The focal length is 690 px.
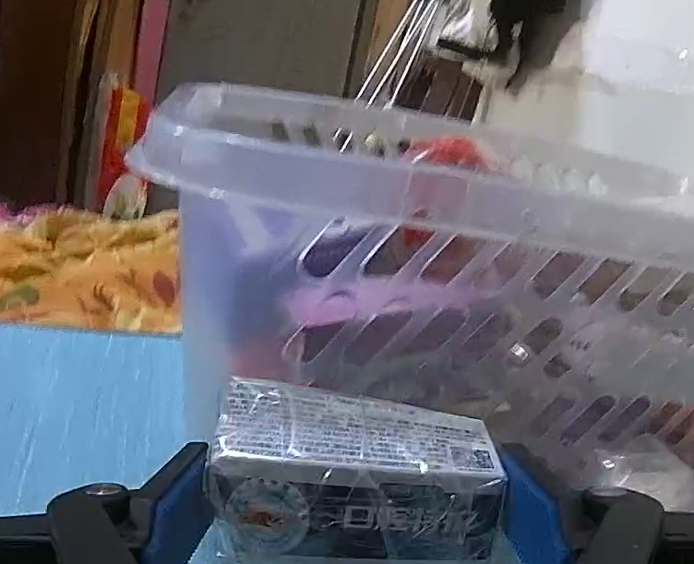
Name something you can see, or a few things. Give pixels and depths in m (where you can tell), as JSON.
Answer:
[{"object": "clear slotted basket", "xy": [502, 310]}, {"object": "box", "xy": [353, 476], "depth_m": 0.127}]

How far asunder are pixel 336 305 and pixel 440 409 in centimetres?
5.3

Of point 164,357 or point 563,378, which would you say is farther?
point 164,357

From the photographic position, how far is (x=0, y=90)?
2080 mm

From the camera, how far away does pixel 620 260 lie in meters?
0.192

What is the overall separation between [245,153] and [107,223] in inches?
45.77

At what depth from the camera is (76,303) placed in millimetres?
899

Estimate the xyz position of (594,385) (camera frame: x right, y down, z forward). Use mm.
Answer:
(85, 35, 225)

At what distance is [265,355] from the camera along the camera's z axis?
0.662 feet

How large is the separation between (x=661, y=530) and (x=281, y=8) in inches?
108.27

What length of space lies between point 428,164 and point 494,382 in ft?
0.259

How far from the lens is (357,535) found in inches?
5.08

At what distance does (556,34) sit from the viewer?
136.4 cm

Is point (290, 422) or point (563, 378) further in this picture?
point (563, 378)

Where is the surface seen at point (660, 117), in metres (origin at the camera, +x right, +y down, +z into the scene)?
(0.529, -0.282, 1.060)

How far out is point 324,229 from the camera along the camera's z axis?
0.606ft

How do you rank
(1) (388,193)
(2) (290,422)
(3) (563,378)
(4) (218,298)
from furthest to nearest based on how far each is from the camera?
1. (3) (563,378)
2. (4) (218,298)
3. (1) (388,193)
4. (2) (290,422)

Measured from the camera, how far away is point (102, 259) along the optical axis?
41.94 inches
